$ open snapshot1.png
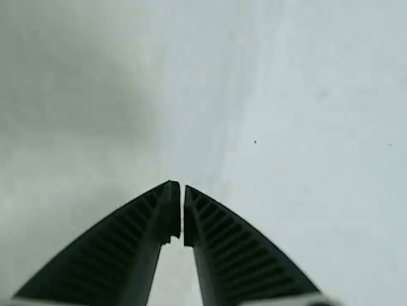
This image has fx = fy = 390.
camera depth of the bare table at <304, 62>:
14.9 centimetres.
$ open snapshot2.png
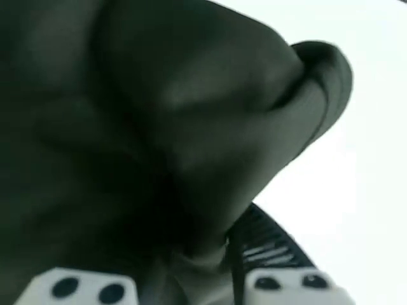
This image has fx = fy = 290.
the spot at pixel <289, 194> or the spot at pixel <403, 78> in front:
The spot at pixel <289, 194>.
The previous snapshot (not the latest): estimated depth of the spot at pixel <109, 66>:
13.9 centimetres.
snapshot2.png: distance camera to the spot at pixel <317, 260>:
21.3 centimetres.
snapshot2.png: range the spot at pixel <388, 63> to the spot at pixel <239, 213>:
21.9 centimetres.
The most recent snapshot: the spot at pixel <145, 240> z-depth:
9.5 centimetres.
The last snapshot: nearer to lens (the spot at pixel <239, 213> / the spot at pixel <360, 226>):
The spot at pixel <239, 213>.
